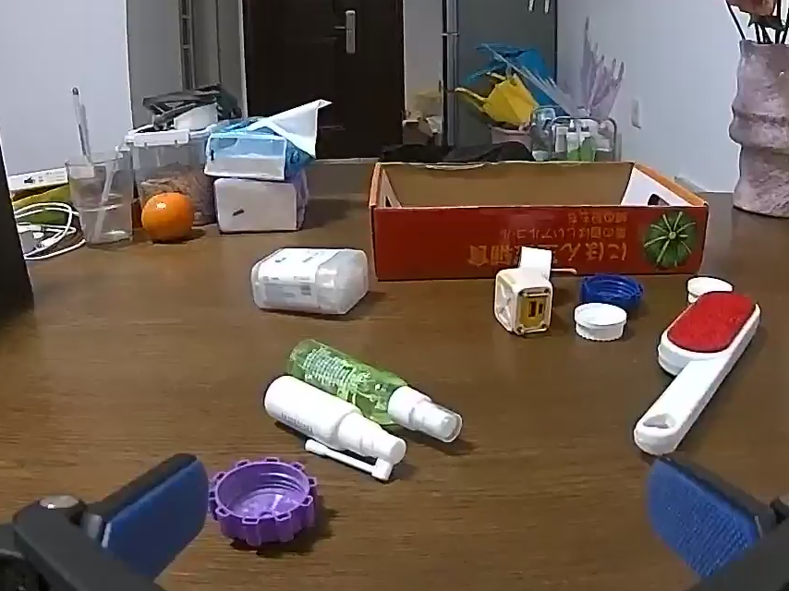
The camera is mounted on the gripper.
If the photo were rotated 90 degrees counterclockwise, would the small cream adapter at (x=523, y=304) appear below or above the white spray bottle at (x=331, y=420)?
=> above
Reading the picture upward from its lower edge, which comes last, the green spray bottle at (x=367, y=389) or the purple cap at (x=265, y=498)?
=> the green spray bottle
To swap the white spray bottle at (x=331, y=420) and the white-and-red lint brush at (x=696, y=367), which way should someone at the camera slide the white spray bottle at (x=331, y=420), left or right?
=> right
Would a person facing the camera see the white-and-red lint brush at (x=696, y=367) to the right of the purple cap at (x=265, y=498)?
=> no
